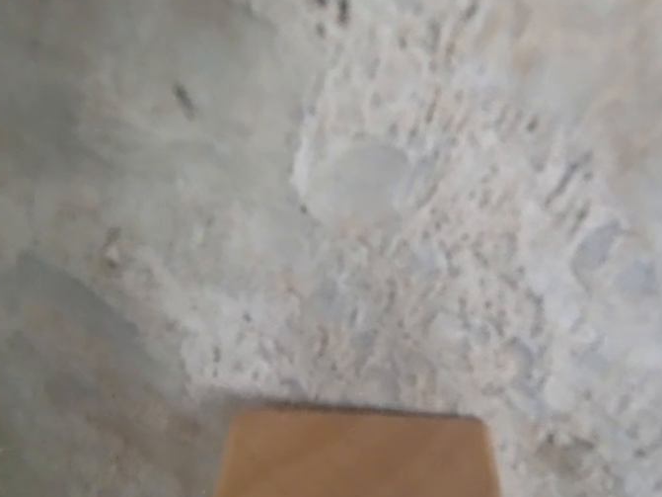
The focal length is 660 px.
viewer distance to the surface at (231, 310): 7 cm
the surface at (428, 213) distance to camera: 6 cm
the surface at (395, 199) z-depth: 6 cm
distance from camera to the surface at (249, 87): 6 cm
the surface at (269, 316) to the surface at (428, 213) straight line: 2 cm
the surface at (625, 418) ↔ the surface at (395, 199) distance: 3 cm
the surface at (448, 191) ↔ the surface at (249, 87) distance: 2 cm
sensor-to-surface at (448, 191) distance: 6 cm
